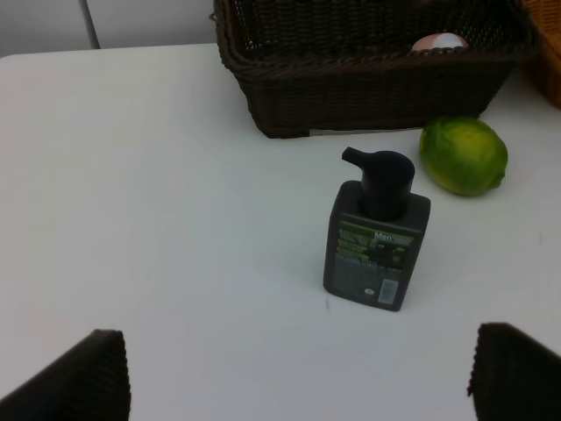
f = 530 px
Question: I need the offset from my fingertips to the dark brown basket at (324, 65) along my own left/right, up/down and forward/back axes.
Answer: right by 3.2 cm, up by 1.4 cm, forward by 36.8 cm

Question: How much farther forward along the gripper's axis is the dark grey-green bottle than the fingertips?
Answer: 21.4 cm

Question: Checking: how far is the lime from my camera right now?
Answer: 46.0 cm

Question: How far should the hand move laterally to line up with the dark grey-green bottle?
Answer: right by 5.9 cm

